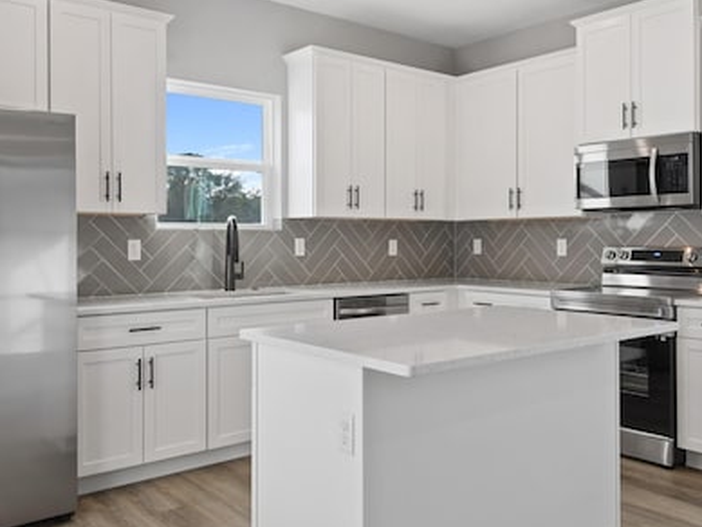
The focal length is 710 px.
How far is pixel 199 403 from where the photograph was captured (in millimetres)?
3817

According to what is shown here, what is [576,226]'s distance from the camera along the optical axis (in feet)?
16.1

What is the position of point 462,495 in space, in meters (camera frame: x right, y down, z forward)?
(0.36, 0.75, 2.35)

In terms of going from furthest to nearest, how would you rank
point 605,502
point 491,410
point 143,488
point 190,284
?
point 190,284 → point 143,488 → point 605,502 → point 491,410

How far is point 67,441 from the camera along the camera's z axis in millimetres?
3166

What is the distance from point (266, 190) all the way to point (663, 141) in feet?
8.07

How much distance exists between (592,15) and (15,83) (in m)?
3.34

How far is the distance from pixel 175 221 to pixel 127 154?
663mm

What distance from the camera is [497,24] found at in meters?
5.13

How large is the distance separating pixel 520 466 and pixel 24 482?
2.03 metres

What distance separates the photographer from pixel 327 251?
497 centimetres

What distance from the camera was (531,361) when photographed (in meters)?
2.56

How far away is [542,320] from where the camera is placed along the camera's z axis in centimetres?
278

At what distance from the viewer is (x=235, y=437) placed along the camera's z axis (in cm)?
398

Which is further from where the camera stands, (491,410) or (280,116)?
(280,116)

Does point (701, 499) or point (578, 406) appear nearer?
point (578, 406)

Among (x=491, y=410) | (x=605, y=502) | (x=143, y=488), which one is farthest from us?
(x=143, y=488)

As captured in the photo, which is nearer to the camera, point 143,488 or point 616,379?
point 616,379

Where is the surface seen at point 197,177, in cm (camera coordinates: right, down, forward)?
(-94, -53, 441)

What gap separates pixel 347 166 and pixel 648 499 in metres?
2.61

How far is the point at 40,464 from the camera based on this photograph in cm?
309

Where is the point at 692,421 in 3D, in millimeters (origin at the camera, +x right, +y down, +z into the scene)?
(1778, 820, 3716)

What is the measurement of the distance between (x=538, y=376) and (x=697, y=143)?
2.06 meters
